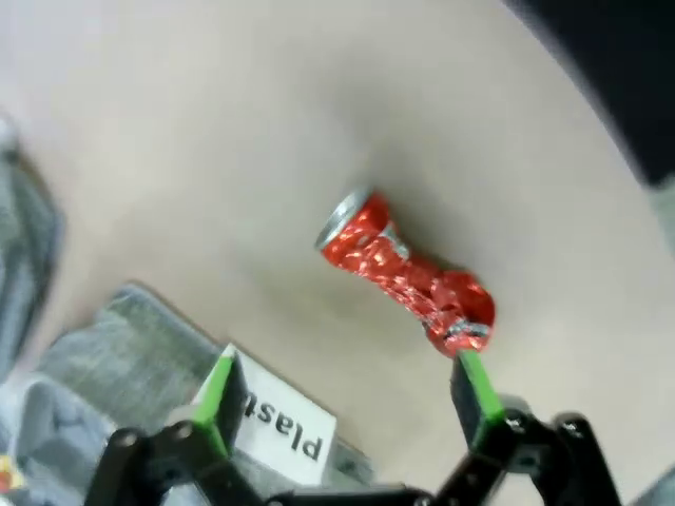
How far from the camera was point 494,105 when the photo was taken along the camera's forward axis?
0.23m

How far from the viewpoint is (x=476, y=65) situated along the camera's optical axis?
218 mm

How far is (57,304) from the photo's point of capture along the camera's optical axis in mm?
273

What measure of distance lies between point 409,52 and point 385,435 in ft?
0.98

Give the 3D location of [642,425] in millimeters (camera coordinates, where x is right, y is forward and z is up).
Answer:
(360, 315, -194)

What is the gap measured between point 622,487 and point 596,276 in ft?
1.21

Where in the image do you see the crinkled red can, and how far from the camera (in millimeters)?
(406, 269), 214 millimeters

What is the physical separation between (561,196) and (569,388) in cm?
17.9

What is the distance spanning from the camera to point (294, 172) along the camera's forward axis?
0.24 m

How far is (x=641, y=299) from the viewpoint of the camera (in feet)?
0.87

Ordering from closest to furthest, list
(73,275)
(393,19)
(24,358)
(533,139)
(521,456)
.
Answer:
(521,456)
(393,19)
(533,139)
(73,275)
(24,358)

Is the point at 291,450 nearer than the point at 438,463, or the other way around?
the point at 291,450

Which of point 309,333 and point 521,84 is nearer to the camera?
point 521,84

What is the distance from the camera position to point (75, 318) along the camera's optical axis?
0.907ft

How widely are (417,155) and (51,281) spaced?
0.32m

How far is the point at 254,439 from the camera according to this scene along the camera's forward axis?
235 millimetres

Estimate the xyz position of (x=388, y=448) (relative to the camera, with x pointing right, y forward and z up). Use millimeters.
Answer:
(45, 312, -168)

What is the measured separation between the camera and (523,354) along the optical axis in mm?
281
